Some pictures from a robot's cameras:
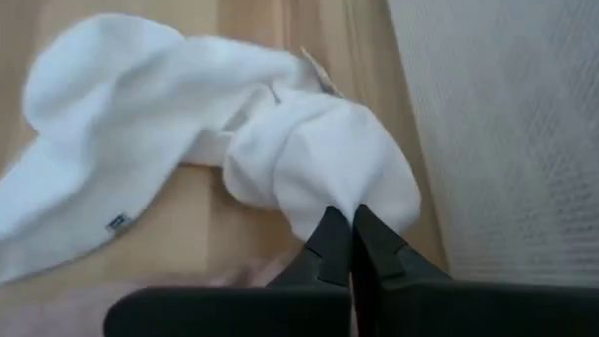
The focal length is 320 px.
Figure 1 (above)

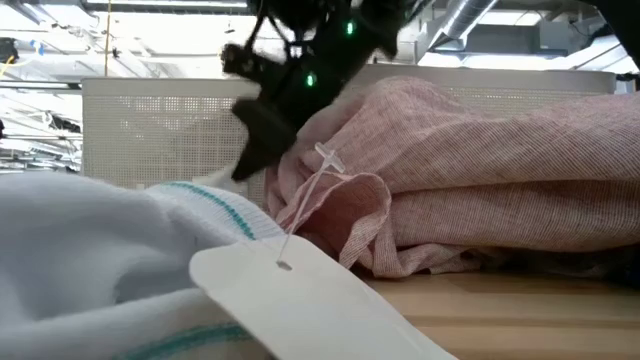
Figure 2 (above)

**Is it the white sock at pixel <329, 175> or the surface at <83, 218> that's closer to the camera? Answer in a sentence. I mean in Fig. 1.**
Between the surface at <83, 218> and the white sock at pixel <329, 175>, the nearer to the camera turns out to be the white sock at pixel <329, 175>.

